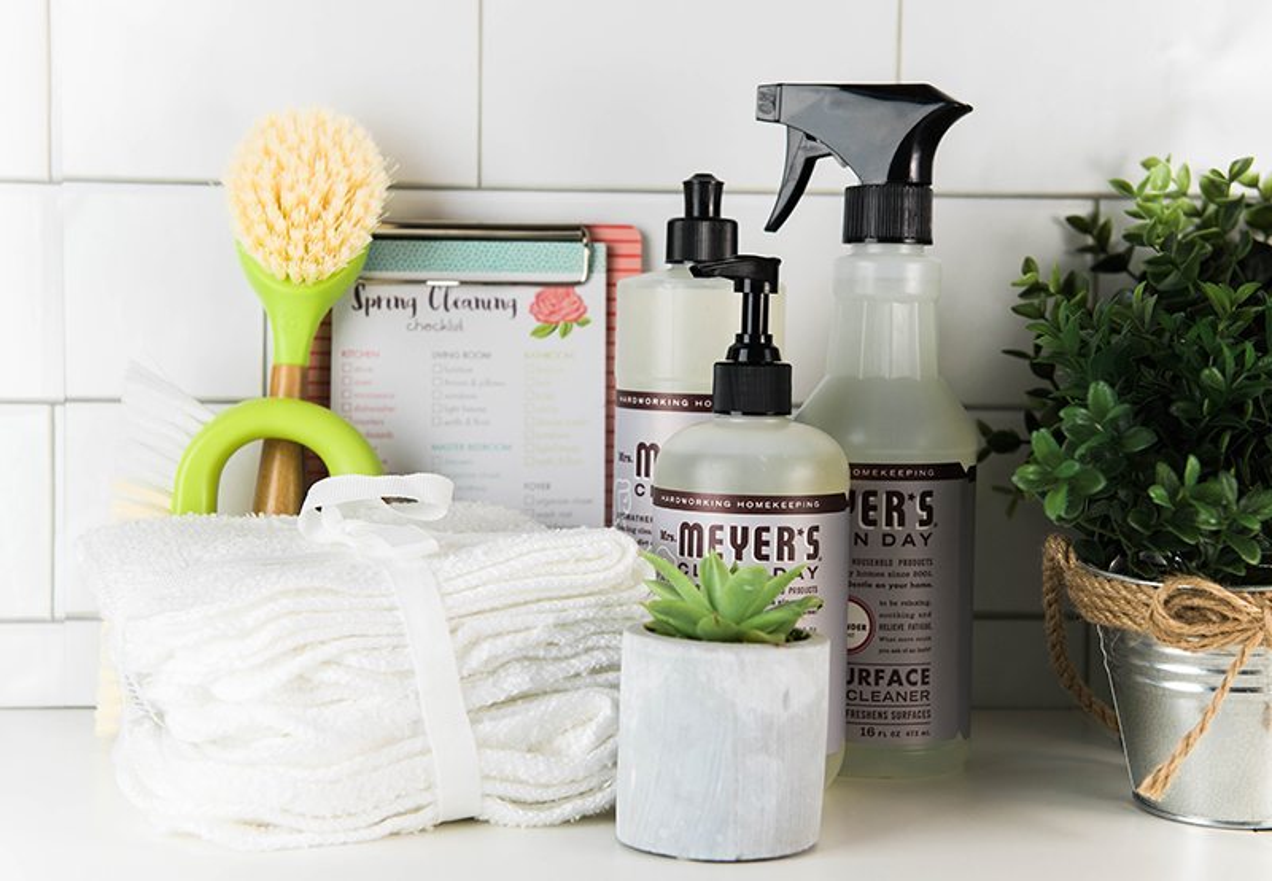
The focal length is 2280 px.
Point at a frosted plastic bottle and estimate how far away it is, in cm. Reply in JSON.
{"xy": [889, 422], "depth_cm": 85.1}
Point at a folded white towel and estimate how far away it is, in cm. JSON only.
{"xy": [339, 675], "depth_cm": 75.9}
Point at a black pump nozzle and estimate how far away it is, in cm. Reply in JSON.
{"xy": [864, 148], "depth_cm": 85.4}
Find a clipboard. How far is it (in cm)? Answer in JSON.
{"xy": [485, 358], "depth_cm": 96.8}
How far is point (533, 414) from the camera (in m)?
0.969
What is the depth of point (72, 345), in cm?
96.4
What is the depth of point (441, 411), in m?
0.966
